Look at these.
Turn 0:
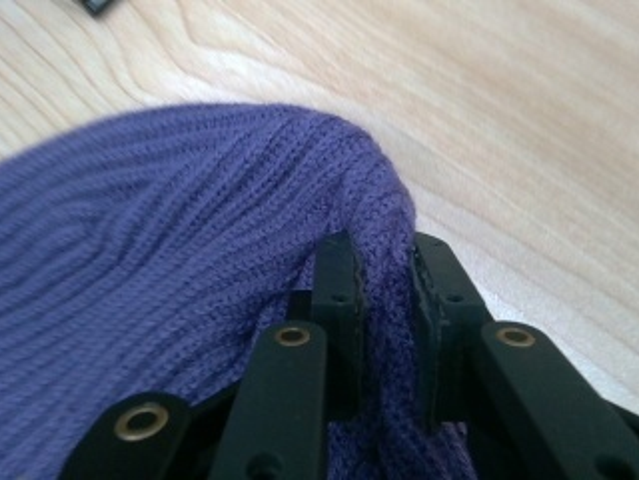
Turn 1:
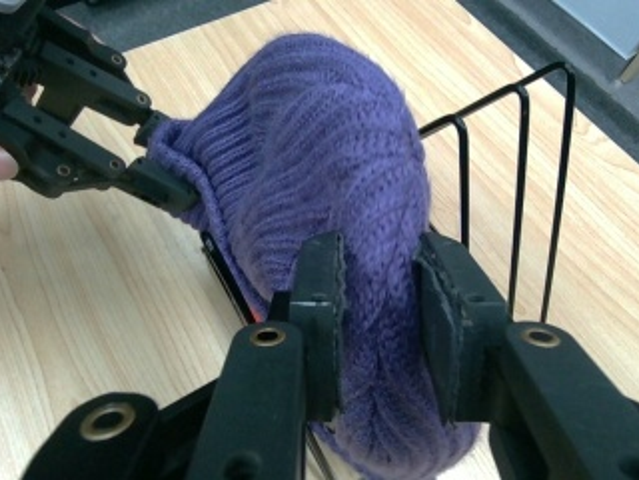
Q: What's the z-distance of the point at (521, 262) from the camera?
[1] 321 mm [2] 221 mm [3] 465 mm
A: [1] 321 mm
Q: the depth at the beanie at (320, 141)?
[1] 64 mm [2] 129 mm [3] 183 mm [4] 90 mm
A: [2] 129 mm
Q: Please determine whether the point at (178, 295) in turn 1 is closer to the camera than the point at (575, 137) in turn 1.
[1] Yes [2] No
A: [1] Yes
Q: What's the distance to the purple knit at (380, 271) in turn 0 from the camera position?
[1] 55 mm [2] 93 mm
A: [2] 93 mm
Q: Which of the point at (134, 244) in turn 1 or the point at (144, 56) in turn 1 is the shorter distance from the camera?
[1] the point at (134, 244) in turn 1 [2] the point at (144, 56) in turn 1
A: [1] the point at (134, 244) in turn 1
